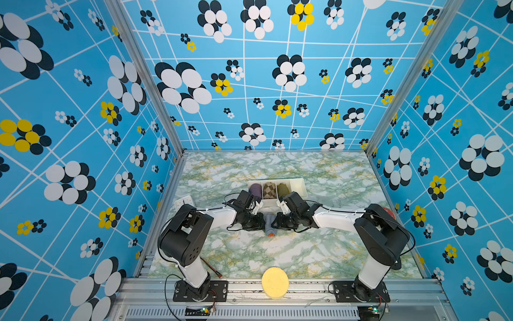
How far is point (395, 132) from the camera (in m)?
1.029
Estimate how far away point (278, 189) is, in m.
0.994
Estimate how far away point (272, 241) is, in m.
0.880
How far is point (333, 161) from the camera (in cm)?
117.4
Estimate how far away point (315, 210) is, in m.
0.676
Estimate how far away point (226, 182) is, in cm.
108.4
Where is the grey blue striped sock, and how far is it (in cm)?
(270, 232), 86.0 cm
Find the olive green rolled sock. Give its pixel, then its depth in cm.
(282, 189), 99.0 cm
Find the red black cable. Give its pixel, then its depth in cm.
(219, 275), 78.6 cm
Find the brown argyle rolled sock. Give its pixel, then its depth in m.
(269, 188), 0.982 m
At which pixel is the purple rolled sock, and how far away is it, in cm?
(255, 189), 99.7 cm
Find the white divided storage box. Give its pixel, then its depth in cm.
(270, 191), 97.5 cm
